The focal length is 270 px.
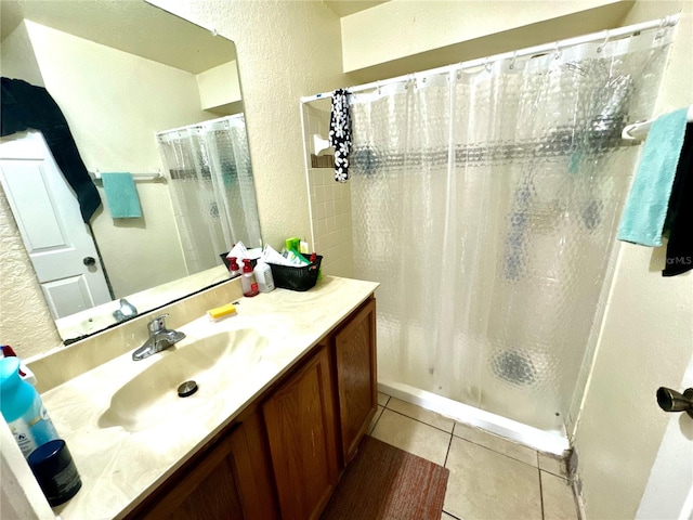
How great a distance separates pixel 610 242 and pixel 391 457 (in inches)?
55.4

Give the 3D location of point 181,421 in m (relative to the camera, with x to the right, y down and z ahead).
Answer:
(-0.37, 0.36, 0.59)

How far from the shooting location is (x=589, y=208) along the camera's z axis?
1.08 meters

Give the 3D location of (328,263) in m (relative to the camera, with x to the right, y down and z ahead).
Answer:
(-0.11, 0.02, 1.70)

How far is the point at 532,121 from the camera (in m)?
1.09

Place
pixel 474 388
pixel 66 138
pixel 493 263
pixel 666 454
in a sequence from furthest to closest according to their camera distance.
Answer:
pixel 474 388
pixel 493 263
pixel 66 138
pixel 666 454

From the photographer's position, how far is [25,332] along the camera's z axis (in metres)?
0.67

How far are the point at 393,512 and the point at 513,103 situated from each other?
1800 mm

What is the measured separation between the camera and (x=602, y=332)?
3.74 feet

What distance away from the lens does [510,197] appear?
1194mm

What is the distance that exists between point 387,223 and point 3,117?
140 centimetres

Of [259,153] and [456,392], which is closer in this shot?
[259,153]

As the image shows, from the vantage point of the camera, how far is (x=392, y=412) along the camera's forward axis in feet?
5.39

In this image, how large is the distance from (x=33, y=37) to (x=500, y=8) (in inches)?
68.5

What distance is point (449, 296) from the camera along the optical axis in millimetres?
1450

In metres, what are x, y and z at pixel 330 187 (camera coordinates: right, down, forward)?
(-0.10, -0.46, 1.70)

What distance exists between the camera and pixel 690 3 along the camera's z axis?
2.50 feet

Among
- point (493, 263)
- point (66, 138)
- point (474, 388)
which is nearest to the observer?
point (66, 138)

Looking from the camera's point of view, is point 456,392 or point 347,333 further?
point 456,392

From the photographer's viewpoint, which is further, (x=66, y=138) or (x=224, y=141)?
(x=224, y=141)

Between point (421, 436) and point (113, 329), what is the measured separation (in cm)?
153

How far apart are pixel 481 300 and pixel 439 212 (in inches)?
19.9

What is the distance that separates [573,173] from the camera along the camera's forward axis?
1.07m
